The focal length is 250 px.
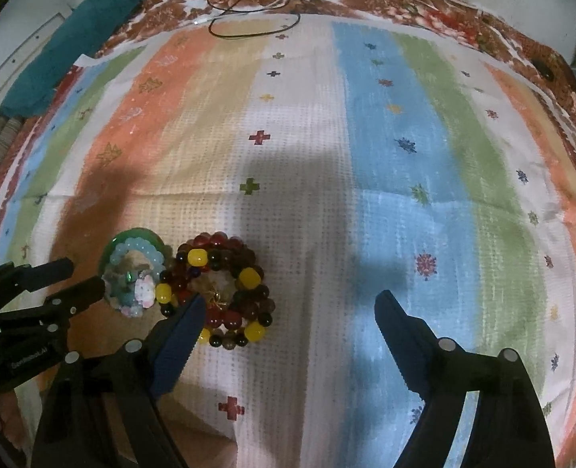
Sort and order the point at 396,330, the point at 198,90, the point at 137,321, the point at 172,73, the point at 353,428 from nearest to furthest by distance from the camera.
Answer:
the point at 396,330, the point at 353,428, the point at 137,321, the point at 198,90, the point at 172,73

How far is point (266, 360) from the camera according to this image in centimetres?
14.9

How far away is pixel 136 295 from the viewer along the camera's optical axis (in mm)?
147

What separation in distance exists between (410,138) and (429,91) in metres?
0.121

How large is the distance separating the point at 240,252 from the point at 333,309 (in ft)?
0.245

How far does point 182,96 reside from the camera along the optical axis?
25.3 centimetres

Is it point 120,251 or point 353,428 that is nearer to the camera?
point 353,428

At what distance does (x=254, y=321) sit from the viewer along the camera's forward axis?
154 millimetres

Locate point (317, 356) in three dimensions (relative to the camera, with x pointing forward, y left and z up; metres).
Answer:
(0.147, -0.019, -0.080)

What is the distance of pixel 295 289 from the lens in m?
0.166

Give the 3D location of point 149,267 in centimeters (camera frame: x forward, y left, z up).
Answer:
(17.7, 11.3, -2.7)

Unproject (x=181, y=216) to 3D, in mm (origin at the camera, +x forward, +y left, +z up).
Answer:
(191, 89, 15)

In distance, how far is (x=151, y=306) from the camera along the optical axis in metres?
0.150

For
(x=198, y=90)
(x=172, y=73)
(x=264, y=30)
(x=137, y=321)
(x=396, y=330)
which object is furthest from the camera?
(x=264, y=30)

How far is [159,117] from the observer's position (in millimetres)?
242

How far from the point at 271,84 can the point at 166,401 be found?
12.92 inches

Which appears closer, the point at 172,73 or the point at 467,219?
the point at 467,219

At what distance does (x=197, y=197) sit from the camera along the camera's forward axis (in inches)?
7.74

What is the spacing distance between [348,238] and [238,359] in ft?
0.382

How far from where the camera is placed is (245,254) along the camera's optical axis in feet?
0.550

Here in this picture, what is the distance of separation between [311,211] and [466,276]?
5.49 inches

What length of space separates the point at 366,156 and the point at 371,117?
0.058m

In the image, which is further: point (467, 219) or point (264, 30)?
point (264, 30)
